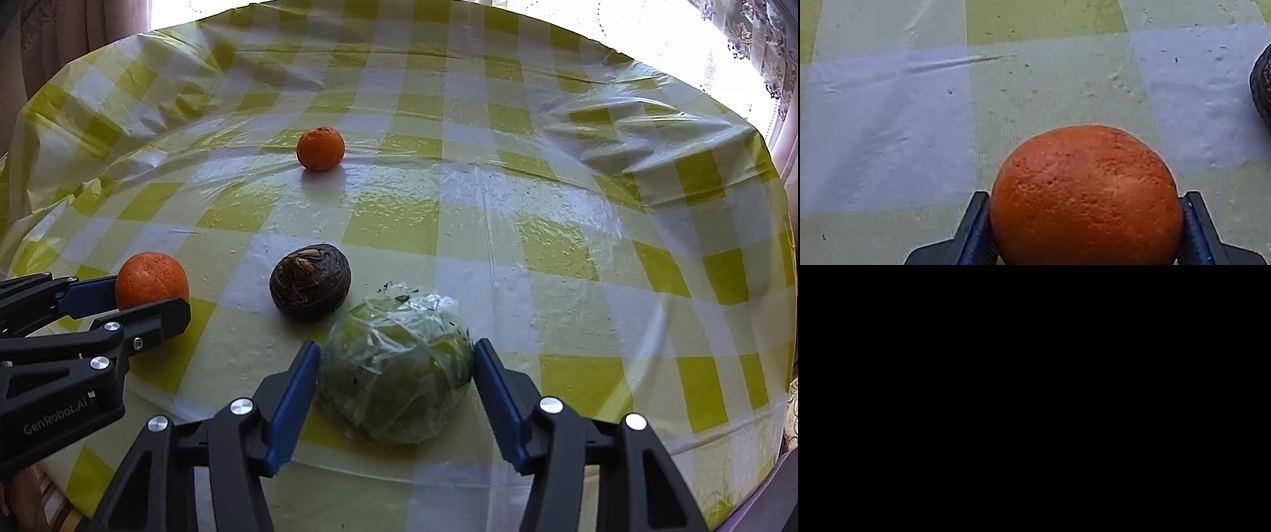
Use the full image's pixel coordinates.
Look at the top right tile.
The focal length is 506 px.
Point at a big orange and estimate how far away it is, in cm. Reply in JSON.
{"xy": [1088, 212], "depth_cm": 9.7}
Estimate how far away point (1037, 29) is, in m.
0.176
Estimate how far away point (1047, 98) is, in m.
0.159
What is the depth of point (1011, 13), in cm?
17.9
